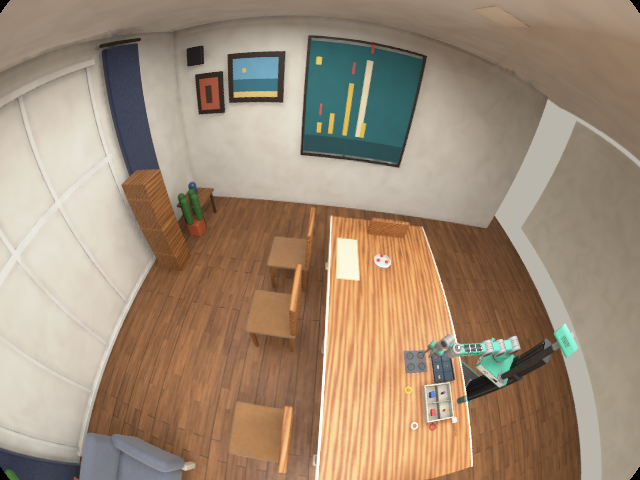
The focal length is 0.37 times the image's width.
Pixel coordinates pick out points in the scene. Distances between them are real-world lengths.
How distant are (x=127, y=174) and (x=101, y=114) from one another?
828mm

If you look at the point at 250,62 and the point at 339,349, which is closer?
the point at 339,349

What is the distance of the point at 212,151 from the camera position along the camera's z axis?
335.0 centimetres

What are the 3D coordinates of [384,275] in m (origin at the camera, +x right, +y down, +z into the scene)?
(0.583, 0.321, 2.068)

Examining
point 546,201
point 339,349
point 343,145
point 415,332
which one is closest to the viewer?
point 339,349

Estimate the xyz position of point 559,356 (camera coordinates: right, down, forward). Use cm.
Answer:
(377.0, 183.4, 199.5)

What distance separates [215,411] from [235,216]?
110.69 inches

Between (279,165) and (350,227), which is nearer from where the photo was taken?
(350,227)

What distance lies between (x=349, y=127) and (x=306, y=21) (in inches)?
62.43

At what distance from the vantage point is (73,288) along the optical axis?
1.359 meters

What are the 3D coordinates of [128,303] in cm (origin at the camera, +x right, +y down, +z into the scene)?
(-240.2, 79.7, 220.8)

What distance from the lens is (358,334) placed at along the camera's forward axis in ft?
5.398

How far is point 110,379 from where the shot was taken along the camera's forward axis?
154.4cm

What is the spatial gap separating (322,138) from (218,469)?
4.027 metres

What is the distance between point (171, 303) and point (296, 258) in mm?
1651

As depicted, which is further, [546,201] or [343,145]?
[546,201]

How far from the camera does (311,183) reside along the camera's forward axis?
3720mm

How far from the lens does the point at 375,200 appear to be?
3.866 m

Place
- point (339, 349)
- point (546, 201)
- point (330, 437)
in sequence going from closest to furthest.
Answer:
point (330, 437), point (339, 349), point (546, 201)

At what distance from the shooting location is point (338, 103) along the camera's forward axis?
2.739 m

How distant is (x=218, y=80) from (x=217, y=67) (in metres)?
0.205

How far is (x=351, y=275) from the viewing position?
2.036 m

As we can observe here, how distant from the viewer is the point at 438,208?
3.861m
